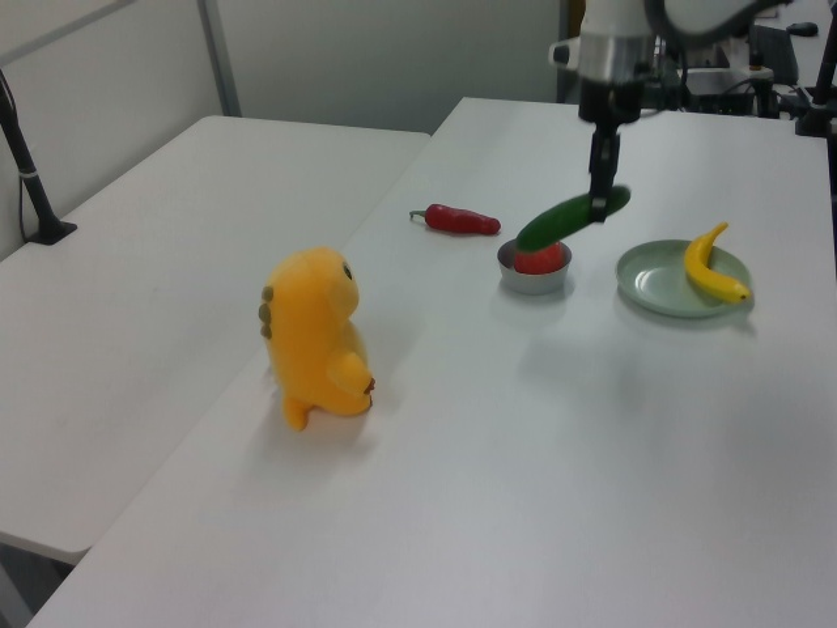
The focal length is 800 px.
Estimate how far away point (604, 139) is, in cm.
96.3
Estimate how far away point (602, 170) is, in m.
0.96
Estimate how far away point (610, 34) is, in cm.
90.1
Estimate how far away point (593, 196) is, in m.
1.01
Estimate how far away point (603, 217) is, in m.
1.02
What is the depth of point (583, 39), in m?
0.93
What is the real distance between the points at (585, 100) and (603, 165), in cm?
8.3
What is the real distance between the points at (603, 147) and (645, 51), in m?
0.12
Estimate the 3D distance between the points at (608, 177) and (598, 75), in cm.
11.9
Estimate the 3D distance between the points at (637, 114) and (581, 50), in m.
0.10
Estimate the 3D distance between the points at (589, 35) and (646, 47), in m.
0.07
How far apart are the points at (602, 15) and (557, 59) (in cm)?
9.8
